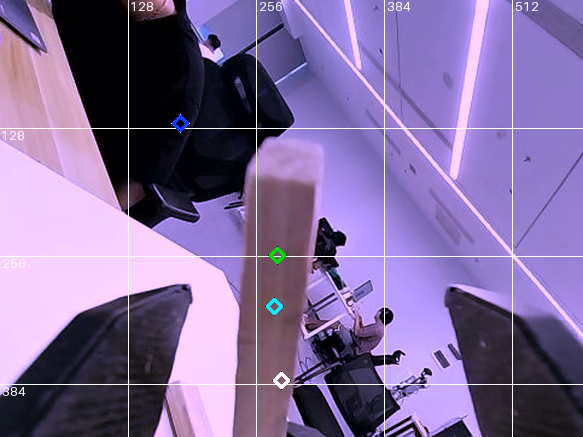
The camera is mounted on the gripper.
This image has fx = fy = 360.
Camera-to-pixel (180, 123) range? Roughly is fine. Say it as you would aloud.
ninety-seven centimetres
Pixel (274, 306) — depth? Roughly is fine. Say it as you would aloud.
seven centimetres
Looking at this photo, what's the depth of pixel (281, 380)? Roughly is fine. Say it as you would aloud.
eight centimetres
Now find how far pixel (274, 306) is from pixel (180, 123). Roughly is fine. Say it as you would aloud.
ninety-eight centimetres
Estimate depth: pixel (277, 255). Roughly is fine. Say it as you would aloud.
seven centimetres
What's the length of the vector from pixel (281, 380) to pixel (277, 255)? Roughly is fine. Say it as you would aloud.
three centimetres
